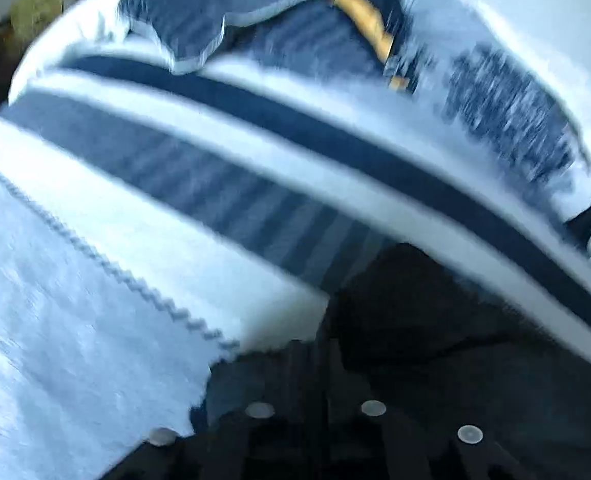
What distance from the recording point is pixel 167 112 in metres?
0.371

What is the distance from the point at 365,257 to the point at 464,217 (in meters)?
0.187

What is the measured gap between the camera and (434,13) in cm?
49.8

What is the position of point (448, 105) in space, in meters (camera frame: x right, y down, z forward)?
(0.315, -0.289, 0.559)

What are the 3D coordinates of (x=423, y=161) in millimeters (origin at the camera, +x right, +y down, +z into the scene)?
(190, -121, 433)

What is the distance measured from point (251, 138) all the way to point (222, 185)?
9.4 cm

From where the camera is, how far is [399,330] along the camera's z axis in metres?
0.201

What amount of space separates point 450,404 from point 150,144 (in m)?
0.381

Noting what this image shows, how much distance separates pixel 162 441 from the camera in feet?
0.204

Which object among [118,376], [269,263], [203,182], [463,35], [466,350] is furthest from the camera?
[463,35]

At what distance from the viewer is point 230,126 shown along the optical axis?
374 mm

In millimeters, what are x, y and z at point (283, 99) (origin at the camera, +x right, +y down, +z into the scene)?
(-20, -215, 447)

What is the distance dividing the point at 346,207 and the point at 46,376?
31.1 cm

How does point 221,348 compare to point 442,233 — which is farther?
point 442,233

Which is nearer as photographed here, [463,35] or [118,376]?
[118,376]

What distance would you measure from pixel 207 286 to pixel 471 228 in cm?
32.6

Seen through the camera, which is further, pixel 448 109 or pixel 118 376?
pixel 448 109

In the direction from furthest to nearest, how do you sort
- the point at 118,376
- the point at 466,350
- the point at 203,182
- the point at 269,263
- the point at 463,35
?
1. the point at 463,35
2. the point at 203,182
3. the point at 269,263
4. the point at 466,350
5. the point at 118,376

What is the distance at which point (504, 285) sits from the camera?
315 mm

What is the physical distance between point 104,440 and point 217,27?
0.586m

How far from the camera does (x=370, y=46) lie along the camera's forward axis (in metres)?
0.553

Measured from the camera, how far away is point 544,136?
471 mm

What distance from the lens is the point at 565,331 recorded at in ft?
0.989
